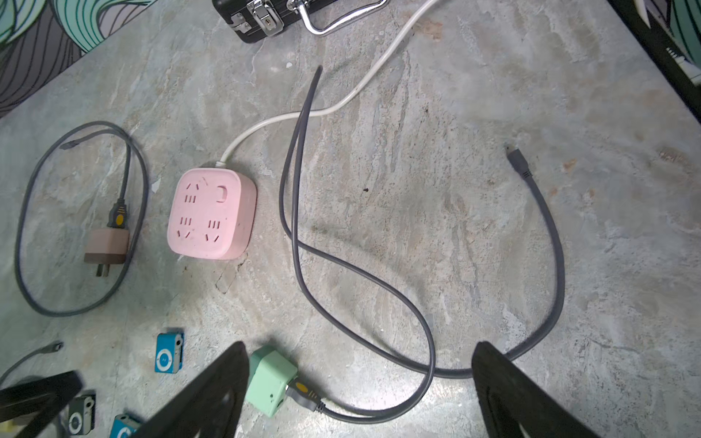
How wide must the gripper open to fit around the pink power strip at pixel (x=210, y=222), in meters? 0.102 meters
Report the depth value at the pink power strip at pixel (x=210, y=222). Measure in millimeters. 284 millimeters
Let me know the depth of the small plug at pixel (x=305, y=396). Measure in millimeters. 237 millimeters
